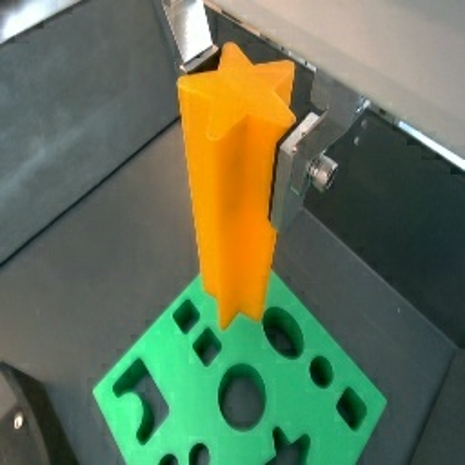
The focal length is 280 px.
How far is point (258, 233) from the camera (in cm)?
15.1
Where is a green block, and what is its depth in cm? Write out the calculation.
Location: (315, 396)
Edges: (111, 369), (358, 369)
Span in the image = 358 - 111 = 247 px
Physical span ≈ 27.1 cm
Distance = focal length × physical span / span in the image = 280 × 27.1 / 247 = 30.7 cm
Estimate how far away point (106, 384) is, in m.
0.306
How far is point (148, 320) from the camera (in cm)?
38.5
